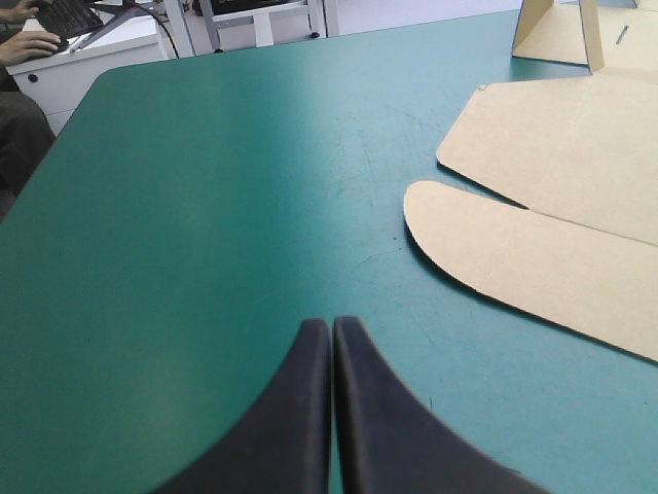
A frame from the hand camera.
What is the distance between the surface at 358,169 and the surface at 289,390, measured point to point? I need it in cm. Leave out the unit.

39.1

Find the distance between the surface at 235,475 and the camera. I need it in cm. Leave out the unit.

6.2

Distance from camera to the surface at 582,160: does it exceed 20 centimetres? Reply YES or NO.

YES

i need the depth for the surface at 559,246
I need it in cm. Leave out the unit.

36.7

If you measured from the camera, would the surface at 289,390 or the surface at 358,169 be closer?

surface at 289,390

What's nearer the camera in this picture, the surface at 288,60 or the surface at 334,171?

surface at 334,171

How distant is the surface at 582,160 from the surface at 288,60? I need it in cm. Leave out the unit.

38.6

